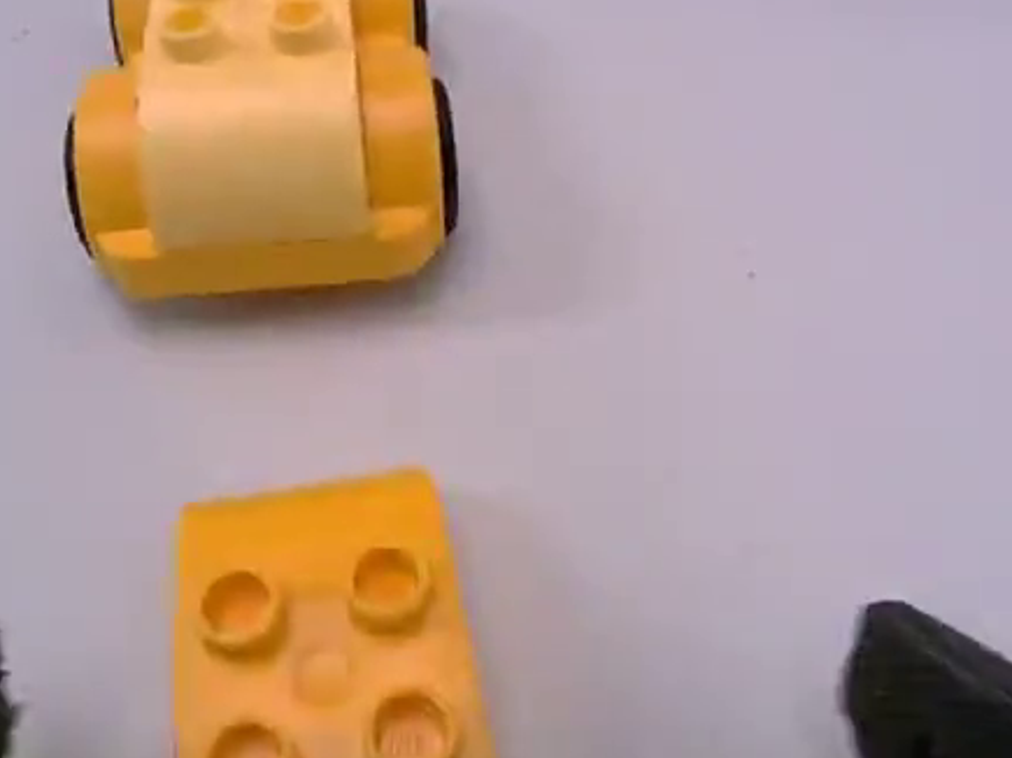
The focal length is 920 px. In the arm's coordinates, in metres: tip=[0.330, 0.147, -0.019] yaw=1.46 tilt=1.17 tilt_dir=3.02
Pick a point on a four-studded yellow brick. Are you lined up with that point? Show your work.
Four-studded yellow brick: pixel (340, 691)
Spot straight below the gripper: (430, 663)
Error right in the image ≈ -0.010 m
Error up in the image ≈ -0.003 m
Image right, in the arm's axes = (cos(yaw), sin(yaw)) = (cos(1.46), sin(1.46)) = (0.111, 0.994)
Image up, in the arm's axes = (-sin(yaw), cos(yaw)) = (-0.994, 0.111)
Move = error right · image right + error up · image up = -0.010 · (0.111, 0.994) + (-0.003) · (-0.994, 0.111) = (0.002, -0.010) m
New position = tip + move = (0.330, 0.147) + (0.002, -0.010) = (0.332, 0.137) m
Distance to move = √(0.002² + (-0.010)²) = 0.010 m
Lined up (within 0.02 m)? 0.010 < 0.02, so yes
